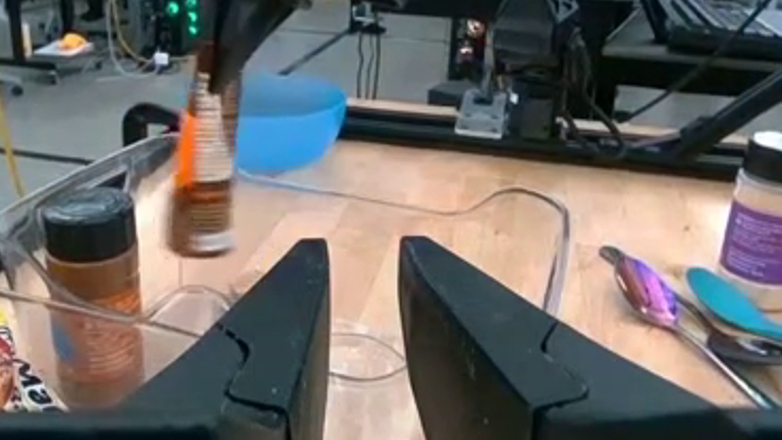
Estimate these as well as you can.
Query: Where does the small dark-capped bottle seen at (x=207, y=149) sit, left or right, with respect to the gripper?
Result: Left
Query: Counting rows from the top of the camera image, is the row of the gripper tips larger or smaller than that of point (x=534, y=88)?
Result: Larger
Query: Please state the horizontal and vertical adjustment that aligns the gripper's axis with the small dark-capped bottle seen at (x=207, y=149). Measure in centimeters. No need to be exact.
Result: 6cm left, 8cm down
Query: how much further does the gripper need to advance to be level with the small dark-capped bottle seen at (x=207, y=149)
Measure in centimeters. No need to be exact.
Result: ~27cm
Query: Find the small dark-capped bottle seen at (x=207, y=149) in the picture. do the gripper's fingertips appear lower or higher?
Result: Lower
